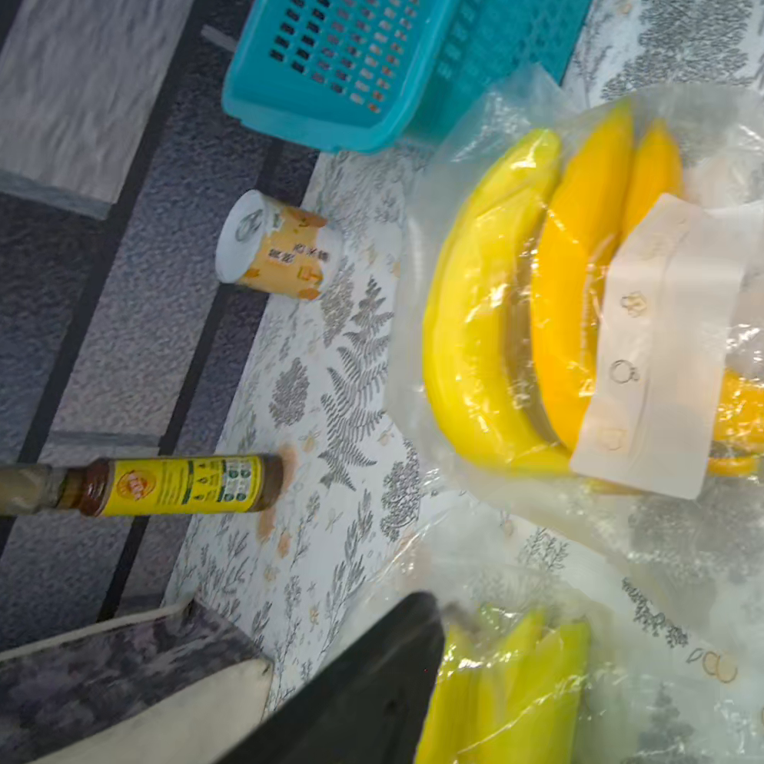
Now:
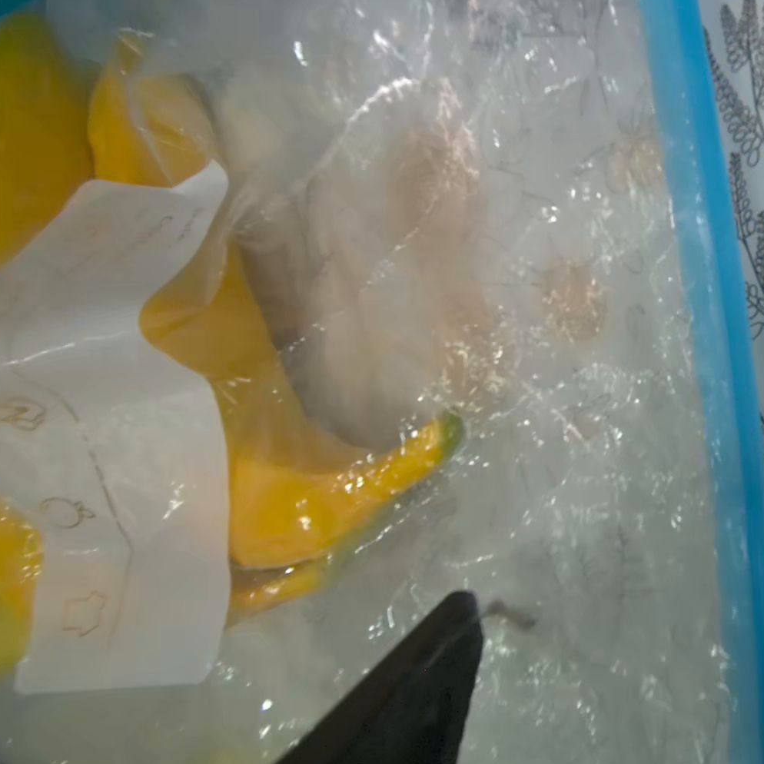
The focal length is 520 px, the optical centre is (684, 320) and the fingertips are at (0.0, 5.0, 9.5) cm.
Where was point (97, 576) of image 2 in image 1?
[621, 418]
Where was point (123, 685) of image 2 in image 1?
[628, 486]
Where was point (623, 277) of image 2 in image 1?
out of view
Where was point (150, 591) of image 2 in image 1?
[656, 435]
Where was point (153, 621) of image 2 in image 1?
[654, 454]
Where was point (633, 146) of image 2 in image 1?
out of view
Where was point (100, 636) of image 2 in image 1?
[621, 454]
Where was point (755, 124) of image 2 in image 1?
out of view
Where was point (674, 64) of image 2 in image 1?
out of view
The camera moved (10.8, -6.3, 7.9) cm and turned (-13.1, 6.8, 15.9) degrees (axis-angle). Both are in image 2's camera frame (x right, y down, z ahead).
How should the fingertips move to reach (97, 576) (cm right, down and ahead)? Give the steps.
In image 1: (621, 418)
Lens distortion: small
Corrected for the turn = (621, 418) rotated by (13.1, -6.8, -15.9) degrees = (573, 322)
Shift in x = 573 - 97 = 476 px
Pixels from centre = 573 - 684 = -111 px
Depth = (focal length * move right - pixels from centre * move ahead) / shift = (520 * 10.8 - (-111) * 7.9) / 476 = (5616 - (-876.9)) / 476 = 6492.9 / 476 = 13.6 cm
Right of the camera ≈ -15.5 cm
Down from the camera ≈ 6.4 cm
Offset = (right, down, depth) - fingertips = (-15.5, 6.4, 13.6) - (0.0, 5.0, 9.5) = (-15.5, 1.4, 4.1) cm
Between the fingers? no
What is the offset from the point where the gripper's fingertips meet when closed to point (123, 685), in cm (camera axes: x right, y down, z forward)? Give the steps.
In image 1: (628, 486)
Lens distortion: small
Corrected for the turn = (628, 486) rotated by (13.1, -6.8, -15.9) degrees = (600, 382)
Shift in x = 600 - 123 = 477 px
Pixels from centre = 600 - 684 = -84 px
Depth = (focal length * move right - pixels from centre * move ahead) / shift = (520 * 10.8 - (-84) * 7.9) / 477 = (5616 - (-663.6)) / 477 = 6279.6 / 477 = 13.2 cm
Right of the camera ≈ -14.3 cm
Down from the camera ≈ 8.7 cm
Offset = (right, down, depth) - fingertips = (-14.3, 8.7, 13.2) - (0.0, 5.0, 9.5) = (-14.3, 3.7, 3.7) cm
Between the fingers? no
